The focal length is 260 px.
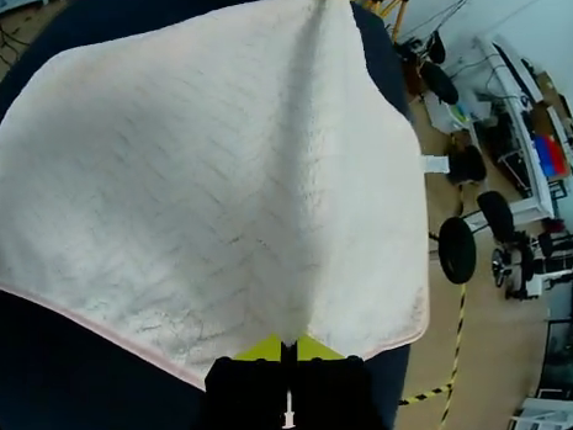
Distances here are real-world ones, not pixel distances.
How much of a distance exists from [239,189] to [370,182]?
0.147 meters

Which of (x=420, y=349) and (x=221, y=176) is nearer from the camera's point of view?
(x=221, y=176)

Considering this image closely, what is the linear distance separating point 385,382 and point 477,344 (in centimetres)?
178.0

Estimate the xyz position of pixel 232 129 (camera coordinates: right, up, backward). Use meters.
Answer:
(-0.048, 0.076, -0.218)

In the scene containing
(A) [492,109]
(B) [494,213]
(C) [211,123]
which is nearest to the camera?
(C) [211,123]

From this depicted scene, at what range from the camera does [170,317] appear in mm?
175

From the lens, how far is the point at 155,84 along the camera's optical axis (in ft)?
0.683

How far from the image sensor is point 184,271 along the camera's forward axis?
18.4 centimetres

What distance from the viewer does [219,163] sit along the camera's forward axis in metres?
0.210

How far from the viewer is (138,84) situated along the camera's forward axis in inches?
7.96

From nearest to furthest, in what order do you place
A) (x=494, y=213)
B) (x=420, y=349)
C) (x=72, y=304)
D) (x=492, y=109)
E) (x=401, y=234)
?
(x=72, y=304) < (x=401, y=234) < (x=494, y=213) < (x=420, y=349) < (x=492, y=109)

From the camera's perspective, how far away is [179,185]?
0.199m

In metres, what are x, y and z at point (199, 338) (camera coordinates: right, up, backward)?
(-0.069, -0.094, -0.178)

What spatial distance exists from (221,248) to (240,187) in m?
0.050

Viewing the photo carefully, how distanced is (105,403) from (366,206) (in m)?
0.341

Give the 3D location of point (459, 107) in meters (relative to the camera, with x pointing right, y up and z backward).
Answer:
(1.276, 0.855, -1.523)

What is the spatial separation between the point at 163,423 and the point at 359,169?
33.2cm

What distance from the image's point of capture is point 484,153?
195.6 cm

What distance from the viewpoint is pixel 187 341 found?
0.176 metres

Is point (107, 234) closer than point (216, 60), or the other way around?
point (107, 234)

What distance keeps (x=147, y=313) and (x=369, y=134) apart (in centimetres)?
28.9

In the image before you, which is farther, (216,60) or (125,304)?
(216,60)

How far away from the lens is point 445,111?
149.2 centimetres
